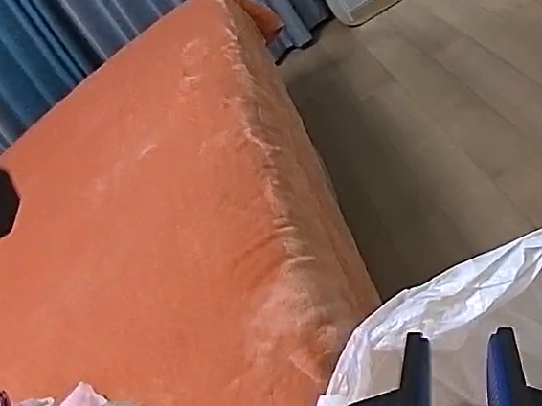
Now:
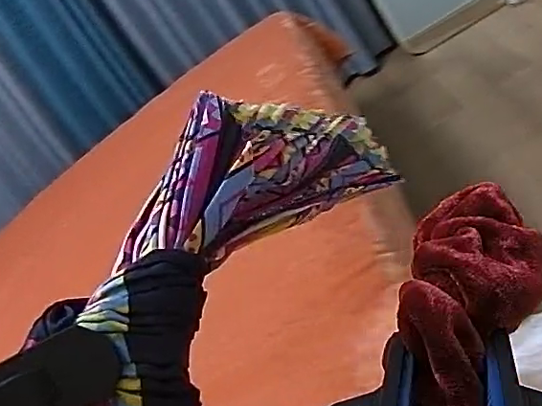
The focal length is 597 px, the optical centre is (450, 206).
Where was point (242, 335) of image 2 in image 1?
[148, 312]
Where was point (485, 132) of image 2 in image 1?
[417, 104]
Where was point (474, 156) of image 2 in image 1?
[404, 128]
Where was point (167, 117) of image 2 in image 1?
[100, 93]
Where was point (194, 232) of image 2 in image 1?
moved
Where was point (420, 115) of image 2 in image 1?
[354, 87]
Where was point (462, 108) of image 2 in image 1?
[394, 80]
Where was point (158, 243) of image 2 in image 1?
moved
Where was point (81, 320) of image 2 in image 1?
moved
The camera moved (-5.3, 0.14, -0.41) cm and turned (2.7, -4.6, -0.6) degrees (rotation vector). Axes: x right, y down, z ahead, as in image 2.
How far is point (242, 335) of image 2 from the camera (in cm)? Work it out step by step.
Match in image 1: (148, 312)
Lens distortion: too large to triangulate
Estimated depth ≈ 55.5 cm
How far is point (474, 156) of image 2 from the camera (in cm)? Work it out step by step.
Match in image 1: (404, 128)
Lens distortion: small
With the camera's turn undone = (404, 128) rotated by (-2.7, 4.6, 0.6) degrees = (453, 156)
Disparity in x = 453 - 474 = -21 px
Pixels from centre = 453 - 450 = 3 px
Depth = (focal length * move right - pixels from centre * move ahead) / disparity = (597 * (-5.3) - 3 * (-0.41)) / (-21) = (-3164.1 - (-1.23)) / (-21) = -3162.87 / (-21) = 150.6 cm
